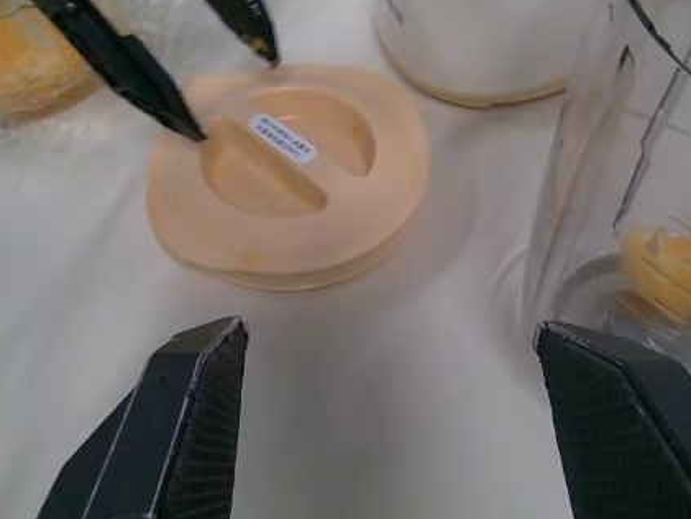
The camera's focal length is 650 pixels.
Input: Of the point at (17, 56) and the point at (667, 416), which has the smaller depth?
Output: the point at (667, 416)
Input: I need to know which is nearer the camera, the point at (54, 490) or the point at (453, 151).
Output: the point at (54, 490)
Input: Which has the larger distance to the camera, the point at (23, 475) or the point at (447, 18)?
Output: the point at (447, 18)
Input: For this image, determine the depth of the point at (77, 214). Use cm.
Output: 31 centimetres
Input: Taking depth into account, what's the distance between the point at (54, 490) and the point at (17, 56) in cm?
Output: 31 centimetres
